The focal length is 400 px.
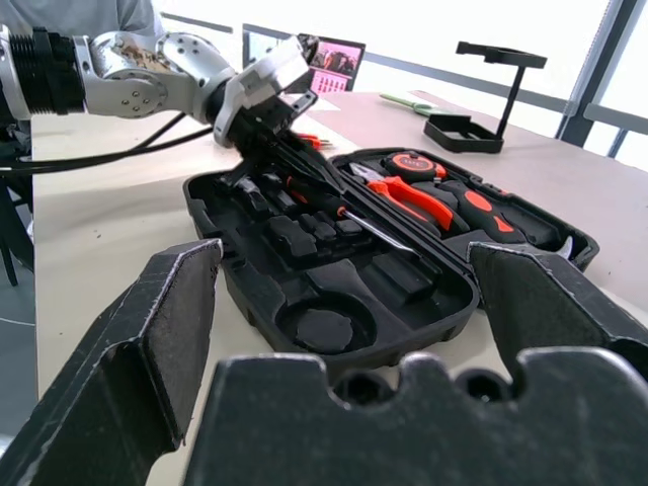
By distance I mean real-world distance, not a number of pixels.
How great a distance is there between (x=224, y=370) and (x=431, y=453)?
0.085 ft

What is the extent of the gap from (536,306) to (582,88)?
983 mm

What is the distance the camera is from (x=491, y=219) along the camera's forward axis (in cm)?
34.1

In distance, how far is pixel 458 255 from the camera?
0.945 feet

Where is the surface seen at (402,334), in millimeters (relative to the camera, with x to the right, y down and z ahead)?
(44, 52, 222)

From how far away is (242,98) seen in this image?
0.308m

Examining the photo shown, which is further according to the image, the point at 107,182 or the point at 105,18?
the point at 105,18

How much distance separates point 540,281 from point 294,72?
26.8 cm

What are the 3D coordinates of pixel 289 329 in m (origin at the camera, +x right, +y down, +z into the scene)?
(-0.019, 0.051, 0.227)

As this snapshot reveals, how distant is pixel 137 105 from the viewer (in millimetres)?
331

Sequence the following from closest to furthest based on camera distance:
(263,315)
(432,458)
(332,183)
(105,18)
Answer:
1. (432,458)
2. (263,315)
3. (332,183)
4. (105,18)

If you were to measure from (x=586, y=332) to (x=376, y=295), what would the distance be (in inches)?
8.12

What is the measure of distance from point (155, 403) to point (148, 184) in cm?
37.5

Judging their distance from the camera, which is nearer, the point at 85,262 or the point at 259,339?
the point at 259,339

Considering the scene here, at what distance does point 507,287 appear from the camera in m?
0.086

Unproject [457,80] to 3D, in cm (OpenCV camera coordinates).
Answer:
(34.6, -41.2, 102.6)

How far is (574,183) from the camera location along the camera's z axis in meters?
0.526

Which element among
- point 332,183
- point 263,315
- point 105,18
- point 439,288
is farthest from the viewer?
point 105,18

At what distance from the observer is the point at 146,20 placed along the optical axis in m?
0.958

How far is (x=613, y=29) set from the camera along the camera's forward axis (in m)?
0.789

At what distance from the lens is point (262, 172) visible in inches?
15.01

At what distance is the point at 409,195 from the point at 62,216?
1.007 feet

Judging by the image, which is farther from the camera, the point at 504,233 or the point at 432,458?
the point at 504,233
